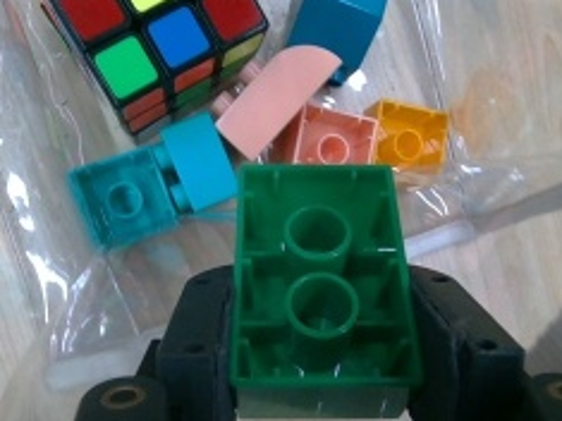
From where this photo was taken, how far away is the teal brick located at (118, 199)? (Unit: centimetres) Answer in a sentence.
The camera is separated from the teal brick located at (118, 199) by 19.2 centimetres.
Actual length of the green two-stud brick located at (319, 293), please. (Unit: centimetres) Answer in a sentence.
The physical length of the green two-stud brick located at (319, 293) comes to roughly 4.8 centimetres.
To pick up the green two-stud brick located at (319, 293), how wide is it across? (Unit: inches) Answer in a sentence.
The breadth of the green two-stud brick located at (319, 293) is about 1.2 inches.
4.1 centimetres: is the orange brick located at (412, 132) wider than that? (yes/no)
no
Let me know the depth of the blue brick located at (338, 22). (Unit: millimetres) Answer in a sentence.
Looking through the camera, the blue brick located at (338, 22) is about 197 millimetres away.
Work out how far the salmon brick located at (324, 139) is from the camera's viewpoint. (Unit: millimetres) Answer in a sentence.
The z-distance from the camera to the salmon brick located at (324, 139) is 207 millimetres.
